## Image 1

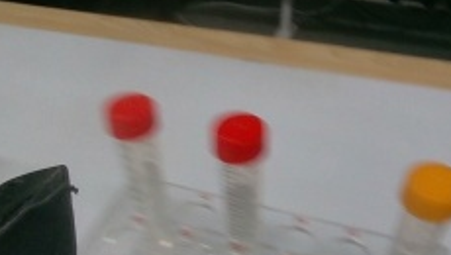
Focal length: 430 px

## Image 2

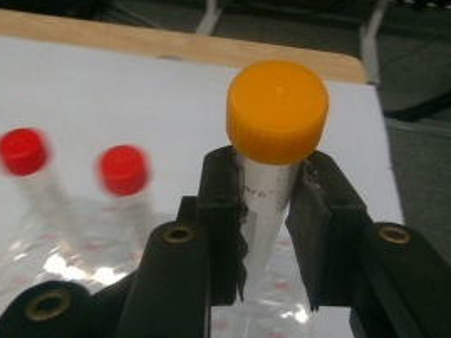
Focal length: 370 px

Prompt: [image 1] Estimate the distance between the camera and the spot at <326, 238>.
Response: The depth is 7.4 in.

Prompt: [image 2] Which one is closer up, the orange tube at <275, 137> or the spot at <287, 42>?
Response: The orange tube at <275, 137>, it seems.

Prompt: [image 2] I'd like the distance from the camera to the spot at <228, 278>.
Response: It's roughly 3.2 in from the lens.

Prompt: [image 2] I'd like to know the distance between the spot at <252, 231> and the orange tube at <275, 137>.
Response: They're about 1.7 in apart.

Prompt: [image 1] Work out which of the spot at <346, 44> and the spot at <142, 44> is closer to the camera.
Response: The closer one is the spot at <142, 44>.

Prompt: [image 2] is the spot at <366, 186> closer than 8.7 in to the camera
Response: No.

